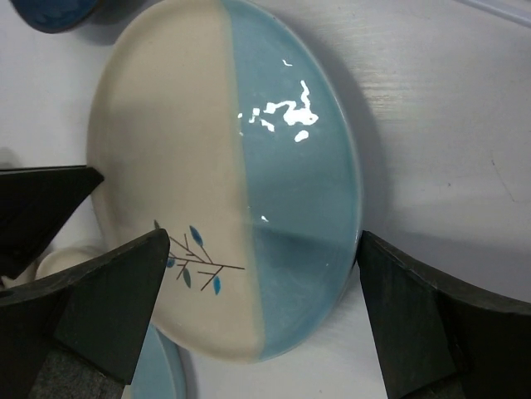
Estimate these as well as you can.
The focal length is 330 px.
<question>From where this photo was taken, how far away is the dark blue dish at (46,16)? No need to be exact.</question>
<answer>Estimated at 21 centimeters.</answer>
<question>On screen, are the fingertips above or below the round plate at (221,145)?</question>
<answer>The fingertips appear below the round plate at (221,145) in the image.</answer>
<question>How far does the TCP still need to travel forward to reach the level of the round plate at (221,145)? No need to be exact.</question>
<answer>6 centimeters along the approach axis.</answer>
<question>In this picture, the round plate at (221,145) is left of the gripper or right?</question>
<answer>Hmm, left.</answer>
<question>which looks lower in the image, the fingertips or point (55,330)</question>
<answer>Point (55,330) is lower in the image.</answer>
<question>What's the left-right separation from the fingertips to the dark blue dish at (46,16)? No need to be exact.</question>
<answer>Best guess: 15 centimeters to the left.</answer>
